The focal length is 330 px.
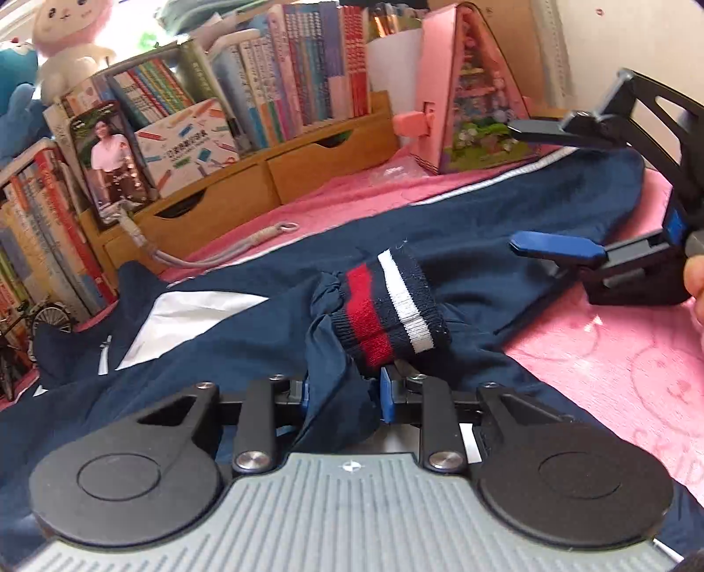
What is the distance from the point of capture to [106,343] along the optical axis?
0.819 ft

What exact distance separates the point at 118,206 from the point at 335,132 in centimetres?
31.7

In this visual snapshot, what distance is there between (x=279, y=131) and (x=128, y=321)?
1.040 ft

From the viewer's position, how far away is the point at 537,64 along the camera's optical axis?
37.4 cm

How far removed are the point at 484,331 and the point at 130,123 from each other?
1.510 ft

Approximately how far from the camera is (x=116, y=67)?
0.925 ft

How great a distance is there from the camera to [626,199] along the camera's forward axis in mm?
227

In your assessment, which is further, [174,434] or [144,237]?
[144,237]

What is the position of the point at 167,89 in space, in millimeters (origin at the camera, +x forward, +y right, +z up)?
(340, -254, 269)

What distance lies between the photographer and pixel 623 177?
25.9cm

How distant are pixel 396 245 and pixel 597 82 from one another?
45.6 cm

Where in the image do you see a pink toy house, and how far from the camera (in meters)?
(466, 101), 0.360 meters

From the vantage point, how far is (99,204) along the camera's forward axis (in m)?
0.309

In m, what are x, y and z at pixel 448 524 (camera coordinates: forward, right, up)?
(0.042, 0.016, -0.039)

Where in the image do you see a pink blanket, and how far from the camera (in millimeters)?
(616, 352), 132 millimeters

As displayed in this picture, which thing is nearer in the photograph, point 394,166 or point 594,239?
point 594,239

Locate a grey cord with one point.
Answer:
(229, 251)

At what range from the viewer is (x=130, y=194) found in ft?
1.087

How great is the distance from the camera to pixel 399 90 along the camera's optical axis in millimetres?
454

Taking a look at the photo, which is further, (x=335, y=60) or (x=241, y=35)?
(x=335, y=60)

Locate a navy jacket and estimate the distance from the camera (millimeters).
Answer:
(484, 229), 253 millimeters
